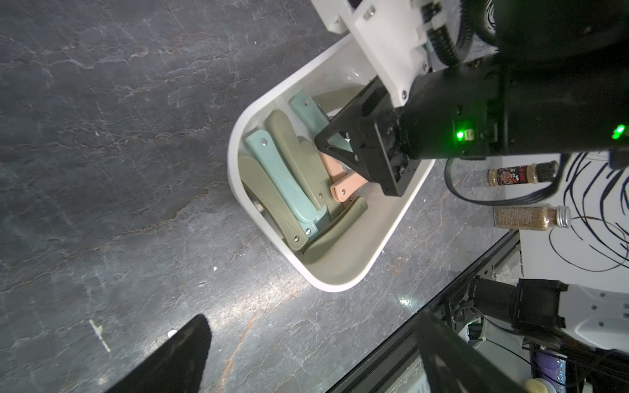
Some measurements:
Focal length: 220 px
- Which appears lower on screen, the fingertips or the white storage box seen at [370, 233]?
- The fingertips.
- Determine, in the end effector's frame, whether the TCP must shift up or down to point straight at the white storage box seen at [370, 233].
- Down.
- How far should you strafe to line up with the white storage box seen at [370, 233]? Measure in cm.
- Right: 6.2 cm.
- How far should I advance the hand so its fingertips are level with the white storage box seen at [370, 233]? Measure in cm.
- Approximately 12.9 cm.
